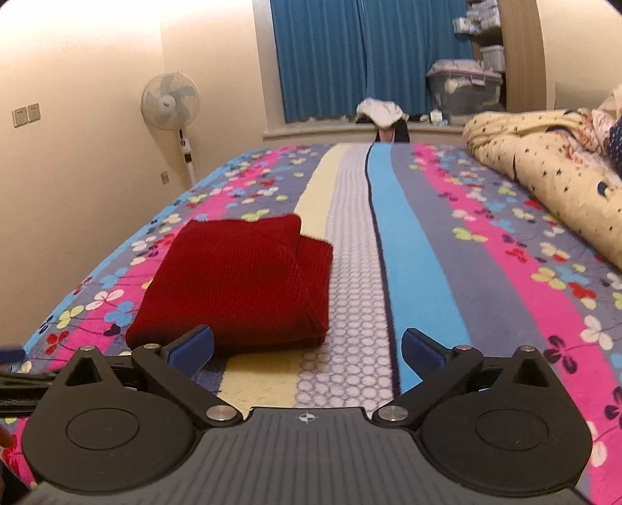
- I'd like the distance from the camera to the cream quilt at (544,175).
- about 63.0 cm
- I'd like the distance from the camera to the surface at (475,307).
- about 36.0 cm
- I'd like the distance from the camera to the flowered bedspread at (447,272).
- about 44.0 cm
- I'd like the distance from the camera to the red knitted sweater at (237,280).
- about 34.7 cm
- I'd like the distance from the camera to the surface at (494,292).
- about 38.2 cm
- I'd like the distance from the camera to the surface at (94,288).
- about 49.0 cm
